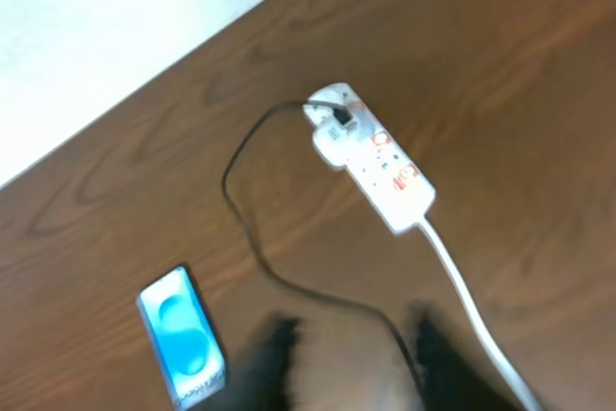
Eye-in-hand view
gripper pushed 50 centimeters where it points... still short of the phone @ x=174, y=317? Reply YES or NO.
NO
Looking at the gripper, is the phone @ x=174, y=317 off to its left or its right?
left
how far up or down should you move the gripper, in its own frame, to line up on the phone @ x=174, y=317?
down 26.2 centimeters
